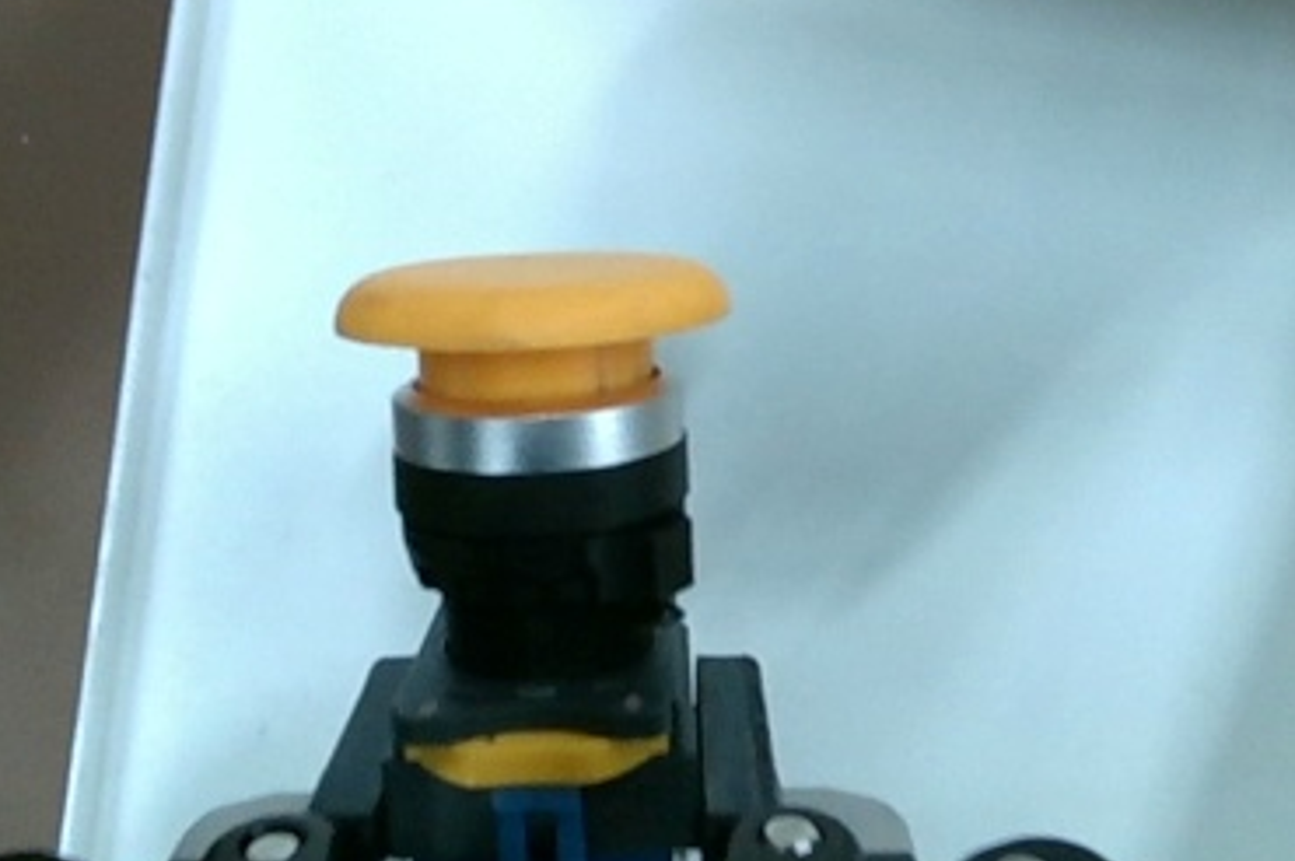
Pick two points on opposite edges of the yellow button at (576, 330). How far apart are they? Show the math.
Real size ≈ 3.4 cm
Endpoints: (362, 340), (705, 325)
Size in pixels = sqrt((705 - 362)^2 + (340 - 325)^2) = 343 px
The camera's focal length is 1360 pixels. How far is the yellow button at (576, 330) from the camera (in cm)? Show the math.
Depth = focal length * real size / size in pixels = 1360 * 3.4 / 343 = 13.5 cm
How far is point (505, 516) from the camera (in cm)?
12.9
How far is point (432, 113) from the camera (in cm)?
18.7
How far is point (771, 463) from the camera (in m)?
0.20
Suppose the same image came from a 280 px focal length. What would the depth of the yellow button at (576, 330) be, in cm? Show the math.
Depth = focal length * real size / size in pixels = 280 * 3.4 / 343 = 2.8 cm
